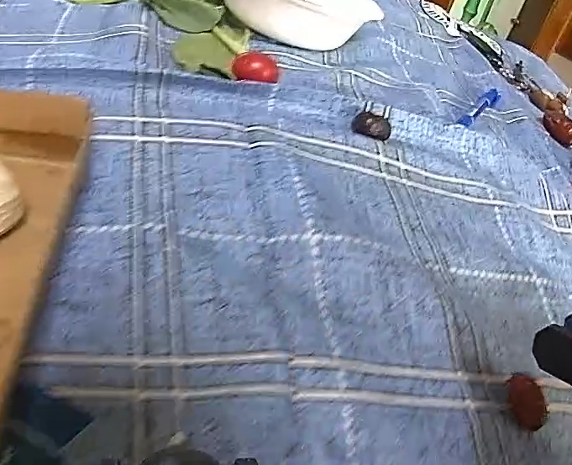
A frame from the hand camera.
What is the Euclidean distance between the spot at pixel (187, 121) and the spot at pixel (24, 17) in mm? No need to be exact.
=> 206 mm
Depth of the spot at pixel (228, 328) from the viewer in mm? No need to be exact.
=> 213 mm
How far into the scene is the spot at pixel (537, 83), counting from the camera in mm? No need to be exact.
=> 603 mm
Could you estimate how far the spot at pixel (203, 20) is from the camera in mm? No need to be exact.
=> 400 mm
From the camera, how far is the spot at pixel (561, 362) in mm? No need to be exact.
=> 176 mm
